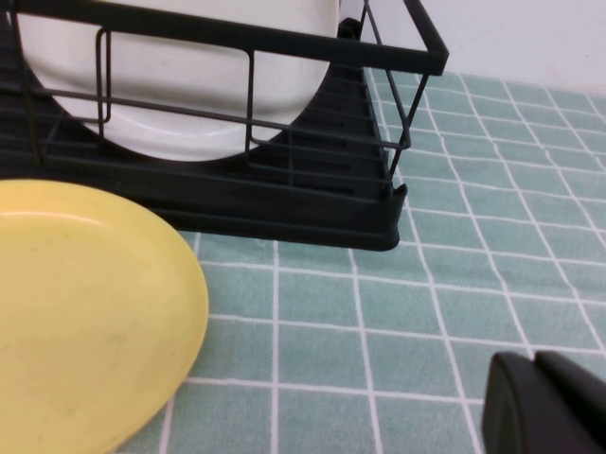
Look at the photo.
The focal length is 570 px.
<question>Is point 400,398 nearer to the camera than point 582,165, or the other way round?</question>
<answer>Point 400,398.</answer>
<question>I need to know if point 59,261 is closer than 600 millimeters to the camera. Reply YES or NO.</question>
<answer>YES.</answer>
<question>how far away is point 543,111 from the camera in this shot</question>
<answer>594 millimeters.</answer>
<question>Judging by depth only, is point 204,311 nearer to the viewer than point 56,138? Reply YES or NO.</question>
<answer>YES.</answer>
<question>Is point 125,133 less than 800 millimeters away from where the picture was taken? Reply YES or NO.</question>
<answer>YES.</answer>
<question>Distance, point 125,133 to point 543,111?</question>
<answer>434 millimeters.</answer>
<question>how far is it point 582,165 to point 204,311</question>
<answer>401 millimeters.</answer>
